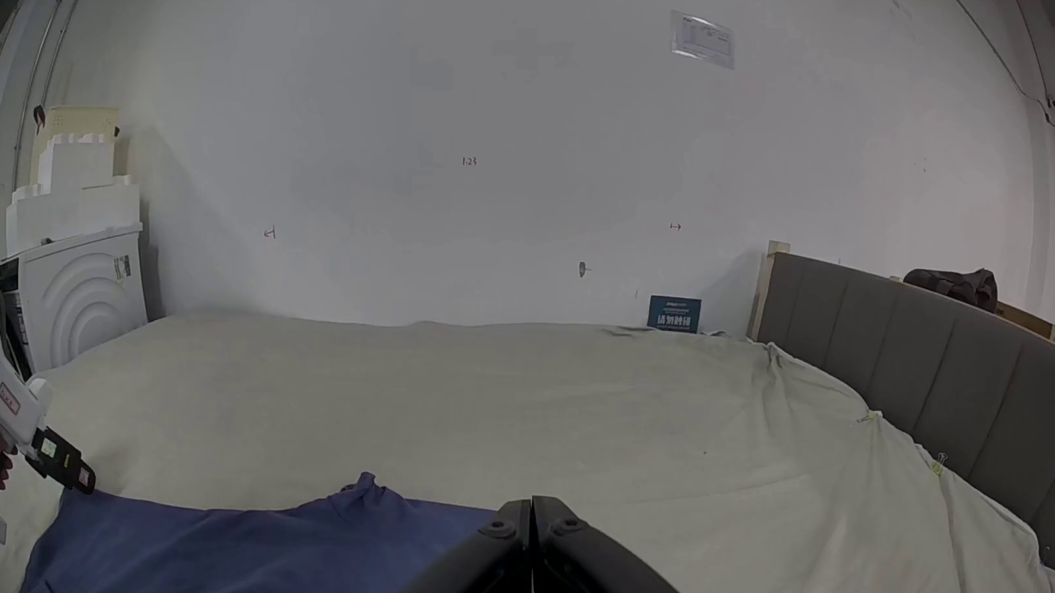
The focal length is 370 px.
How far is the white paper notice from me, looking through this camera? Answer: About 83 cm.
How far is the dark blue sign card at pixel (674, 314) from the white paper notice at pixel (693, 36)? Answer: About 91 cm.
